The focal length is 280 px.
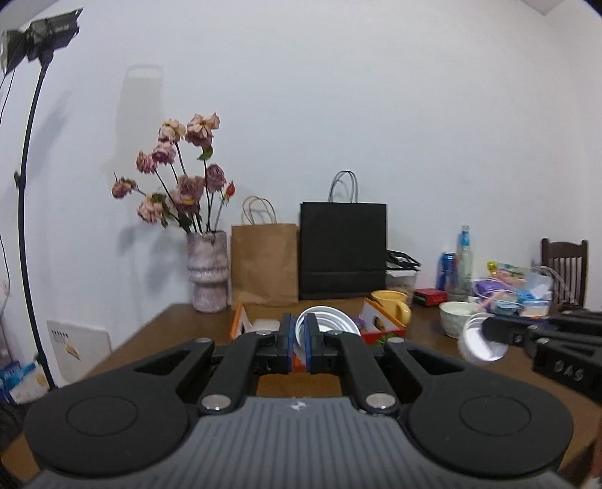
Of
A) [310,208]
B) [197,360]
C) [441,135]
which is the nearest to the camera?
[197,360]

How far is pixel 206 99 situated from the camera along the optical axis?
0.84m

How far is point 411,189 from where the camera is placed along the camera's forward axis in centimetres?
90.2

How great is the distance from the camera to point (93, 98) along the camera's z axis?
2.655 feet

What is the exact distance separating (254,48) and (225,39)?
130mm

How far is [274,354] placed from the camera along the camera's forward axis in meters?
0.10

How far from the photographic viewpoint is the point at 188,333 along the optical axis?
0.64 meters

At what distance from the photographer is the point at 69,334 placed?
2.963 feet

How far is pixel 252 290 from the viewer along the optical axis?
2.775 ft

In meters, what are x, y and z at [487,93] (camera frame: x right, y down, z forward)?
(0.811, -0.680, 0.868)

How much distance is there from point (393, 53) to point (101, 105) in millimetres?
1180

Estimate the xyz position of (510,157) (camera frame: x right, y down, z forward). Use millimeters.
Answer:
(898, -399, 899)

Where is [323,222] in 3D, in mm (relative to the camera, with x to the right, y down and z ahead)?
(67, -79, 798)

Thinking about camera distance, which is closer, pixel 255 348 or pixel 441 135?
pixel 255 348

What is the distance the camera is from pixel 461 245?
89.7 cm

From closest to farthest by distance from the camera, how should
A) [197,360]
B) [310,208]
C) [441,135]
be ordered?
[197,360] < [310,208] < [441,135]

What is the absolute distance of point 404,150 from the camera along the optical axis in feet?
2.90

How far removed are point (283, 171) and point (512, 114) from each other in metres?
1.07

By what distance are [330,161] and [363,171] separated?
0.381 ft

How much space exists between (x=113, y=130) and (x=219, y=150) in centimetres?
47.1

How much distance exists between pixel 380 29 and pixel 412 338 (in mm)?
1112

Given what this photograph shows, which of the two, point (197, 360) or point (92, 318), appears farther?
point (92, 318)

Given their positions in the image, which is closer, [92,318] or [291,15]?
[291,15]
